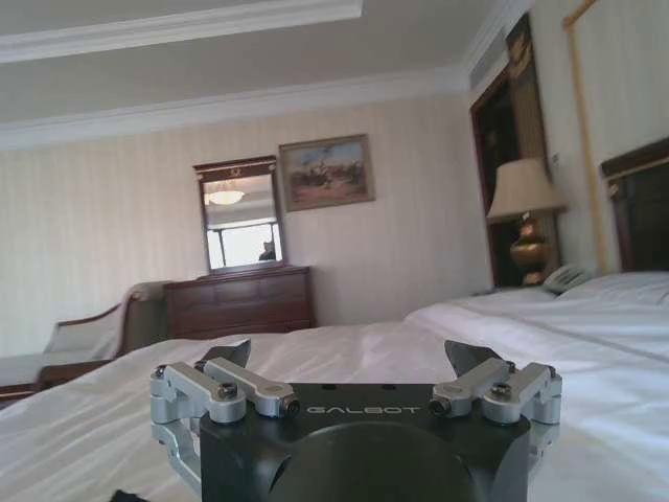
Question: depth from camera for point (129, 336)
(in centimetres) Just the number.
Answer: 291

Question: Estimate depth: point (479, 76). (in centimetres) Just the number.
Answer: 330

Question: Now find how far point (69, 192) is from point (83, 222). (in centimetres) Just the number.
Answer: 29

